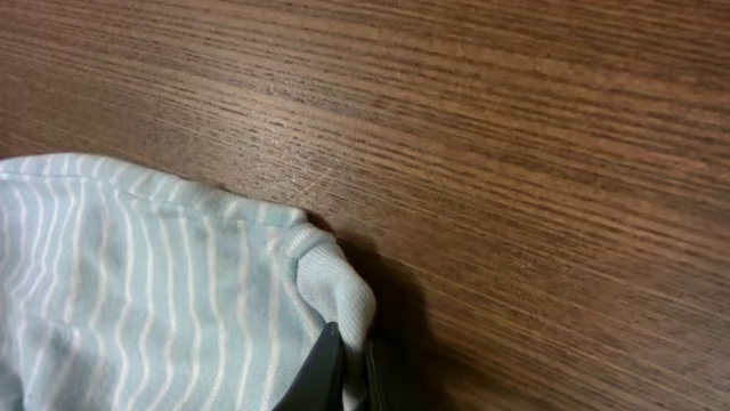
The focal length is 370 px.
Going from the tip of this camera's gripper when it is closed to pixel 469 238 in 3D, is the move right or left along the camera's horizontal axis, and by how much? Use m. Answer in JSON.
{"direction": "right", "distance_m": 0.028}

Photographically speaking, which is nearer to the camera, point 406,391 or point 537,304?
point 406,391

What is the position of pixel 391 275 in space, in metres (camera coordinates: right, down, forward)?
(0.008, 0.019, 0.100)

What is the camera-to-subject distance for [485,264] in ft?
0.304

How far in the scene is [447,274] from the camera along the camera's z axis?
0.313 ft

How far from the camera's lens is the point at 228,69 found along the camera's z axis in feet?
0.392

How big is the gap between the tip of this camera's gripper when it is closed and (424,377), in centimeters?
2.0

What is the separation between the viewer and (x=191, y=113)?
0.405ft

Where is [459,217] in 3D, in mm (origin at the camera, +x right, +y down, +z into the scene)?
(25, 3, 95)

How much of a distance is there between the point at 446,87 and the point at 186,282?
10.0cm

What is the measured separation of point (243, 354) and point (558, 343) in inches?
3.44

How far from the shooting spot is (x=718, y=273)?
0.256 ft

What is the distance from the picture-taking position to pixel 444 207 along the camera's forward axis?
0.317 ft

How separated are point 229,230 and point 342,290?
4.2 centimetres

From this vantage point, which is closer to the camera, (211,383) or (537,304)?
(537,304)

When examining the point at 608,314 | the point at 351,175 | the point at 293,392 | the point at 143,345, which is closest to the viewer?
the point at 293,392

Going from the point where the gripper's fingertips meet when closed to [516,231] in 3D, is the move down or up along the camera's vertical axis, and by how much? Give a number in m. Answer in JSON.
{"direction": "up", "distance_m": 0.028}

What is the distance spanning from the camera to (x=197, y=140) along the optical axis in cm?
12.2

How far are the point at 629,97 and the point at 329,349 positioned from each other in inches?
3.45

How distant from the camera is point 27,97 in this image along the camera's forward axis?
15.0cm

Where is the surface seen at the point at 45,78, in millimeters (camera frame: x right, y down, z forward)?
(-127, -51, 147)

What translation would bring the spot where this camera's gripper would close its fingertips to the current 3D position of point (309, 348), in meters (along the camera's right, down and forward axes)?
(-0.014, 0.006, 0.009)

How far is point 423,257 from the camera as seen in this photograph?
9.8 centimetres

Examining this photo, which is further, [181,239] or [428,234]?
[181,239]

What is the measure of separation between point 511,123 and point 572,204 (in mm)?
24

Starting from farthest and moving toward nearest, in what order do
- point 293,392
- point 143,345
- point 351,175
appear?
point 143,345
point 351,175
point 293,392

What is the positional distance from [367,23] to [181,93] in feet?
0.221
